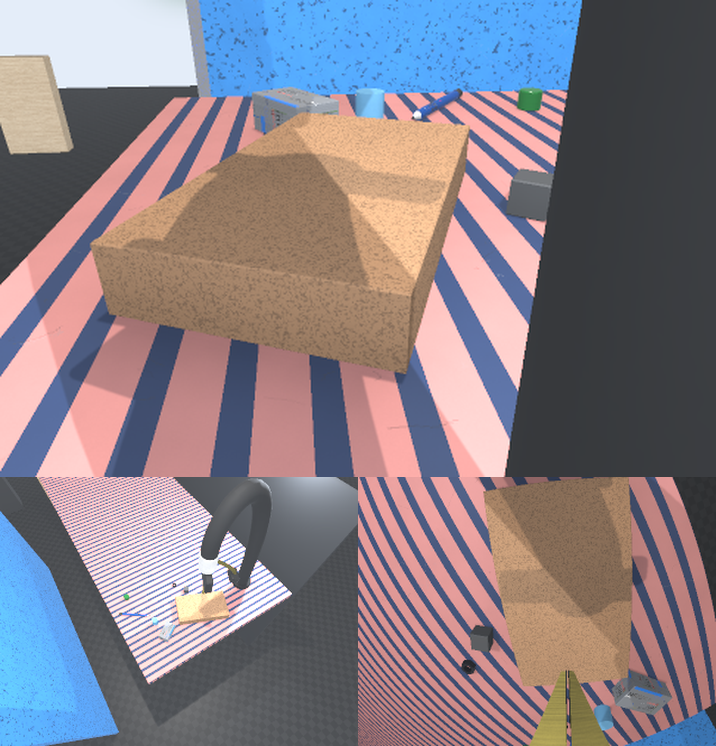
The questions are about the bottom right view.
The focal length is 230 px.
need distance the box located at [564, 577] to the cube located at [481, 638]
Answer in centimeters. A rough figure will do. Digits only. 13
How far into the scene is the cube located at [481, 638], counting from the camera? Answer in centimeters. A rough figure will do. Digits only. 27
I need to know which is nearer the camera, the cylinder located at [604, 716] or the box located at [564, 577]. box
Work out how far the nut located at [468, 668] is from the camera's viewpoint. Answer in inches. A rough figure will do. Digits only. 13
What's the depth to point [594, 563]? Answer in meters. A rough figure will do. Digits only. 0.20
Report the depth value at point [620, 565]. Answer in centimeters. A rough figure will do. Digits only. 20
